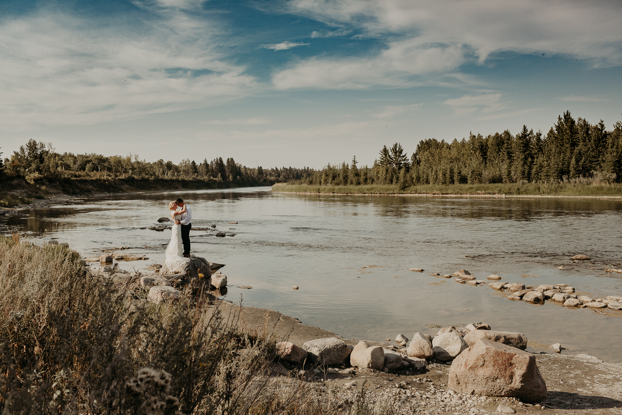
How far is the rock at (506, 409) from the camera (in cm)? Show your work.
Opposite edges: (497, 407), (515, 412)
True size: about 26.1 cm
Size in the image = sqrt((515 - 497)^2 + (412 - 407)^2) = 19 px
Focal length: about 390 px
Distance = focal length * true size / size in the image = 390 * 26.1 / 19 = 535.7 cm
